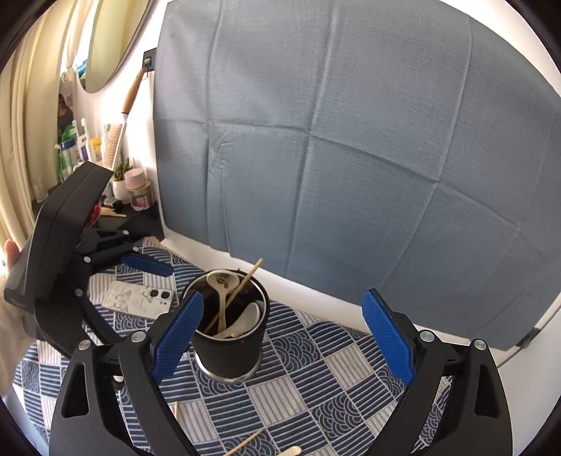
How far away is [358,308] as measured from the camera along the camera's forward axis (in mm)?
431

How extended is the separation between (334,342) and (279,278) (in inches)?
7.31

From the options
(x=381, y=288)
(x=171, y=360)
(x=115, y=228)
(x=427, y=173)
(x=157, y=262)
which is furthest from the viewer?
(x=115, y=228)

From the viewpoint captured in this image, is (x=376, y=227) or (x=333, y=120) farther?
(x=376, y=227)

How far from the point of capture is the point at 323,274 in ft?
1.384

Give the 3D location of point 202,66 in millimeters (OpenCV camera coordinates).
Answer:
(-139, -301, 285)

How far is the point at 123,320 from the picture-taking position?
0.312 m

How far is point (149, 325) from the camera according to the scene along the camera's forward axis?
323 millimetres

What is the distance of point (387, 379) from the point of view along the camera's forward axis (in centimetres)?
29.9

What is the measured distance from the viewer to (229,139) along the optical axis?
0.347m

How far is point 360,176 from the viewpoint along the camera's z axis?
11.59 inches

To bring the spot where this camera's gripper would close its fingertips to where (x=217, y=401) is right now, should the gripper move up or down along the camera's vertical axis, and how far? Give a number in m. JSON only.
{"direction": "down", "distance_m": 0.222}

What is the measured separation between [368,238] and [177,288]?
0.383m

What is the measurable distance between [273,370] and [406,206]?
0.339 metres

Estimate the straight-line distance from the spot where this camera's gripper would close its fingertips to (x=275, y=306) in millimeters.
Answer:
309

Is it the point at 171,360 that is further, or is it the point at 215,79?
the point at 215,79

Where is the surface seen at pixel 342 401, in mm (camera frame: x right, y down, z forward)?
(105, 281, 269)

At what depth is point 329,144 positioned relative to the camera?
0.289 m

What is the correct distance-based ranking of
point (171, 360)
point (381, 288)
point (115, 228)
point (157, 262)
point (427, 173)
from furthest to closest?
1. point (115, 228)
2. point (381, 288)
3. point (427, 173)
4. point (157, 262)
5. point (171, 360)

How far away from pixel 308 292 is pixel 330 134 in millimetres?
324

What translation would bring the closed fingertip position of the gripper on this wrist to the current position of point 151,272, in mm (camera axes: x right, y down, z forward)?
(-140, 5, 71)

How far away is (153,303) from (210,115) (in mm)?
371

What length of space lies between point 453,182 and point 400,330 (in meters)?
0.285

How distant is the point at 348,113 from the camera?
0.256 metres

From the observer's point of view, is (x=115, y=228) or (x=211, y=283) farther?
(x=115, y=228)

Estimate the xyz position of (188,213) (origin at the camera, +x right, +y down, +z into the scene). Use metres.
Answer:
(-0.223, -0.048, 0.493)

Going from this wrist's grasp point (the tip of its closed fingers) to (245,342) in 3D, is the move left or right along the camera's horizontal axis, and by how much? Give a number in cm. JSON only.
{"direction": "left", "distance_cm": 3.7}
